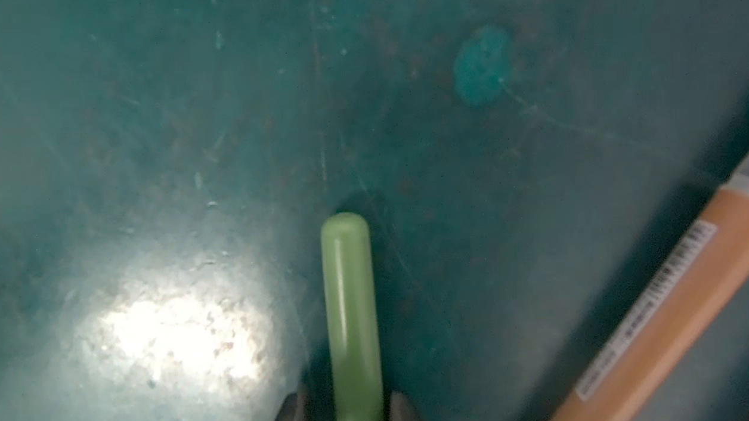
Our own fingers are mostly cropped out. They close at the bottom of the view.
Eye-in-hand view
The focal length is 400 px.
Operator: What's the spacing between the jaw tips and the green pen at (349, 288)?
Robot: Close to 3.3 cm.
